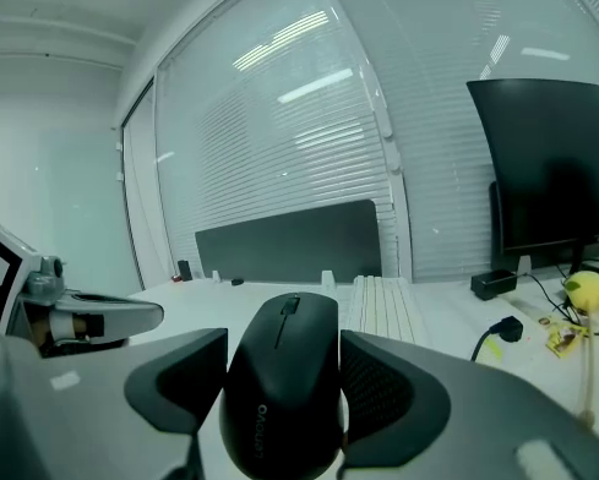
Input: Is point (259, 191) less than 14 in from the camera? Answer in JSON.
Output: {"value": false}
Input: Is point (395, 321) less than 5.8 in from the camera? Answer in JSON.
Output: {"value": false}
Input: Is point (450, 158) less than 10 in from the camera? Answer in JSON.
Output: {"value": false}
Input: Is point (330, 276) less than 40 in from the camera? Answer in JSON.
Output: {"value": true}
Input: Is point (221, 256) less than 40 in from the camera? Answer in JSON.
Output: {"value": true}
Input: Is point (357, 81) less than 9 in from the camera? Answer in JSON.
Output: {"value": false}
Input: How far does point (129, 289) lie from the point of view of this shot? Report lengths in inches. Answer in JSON.
Output: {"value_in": 53.7}
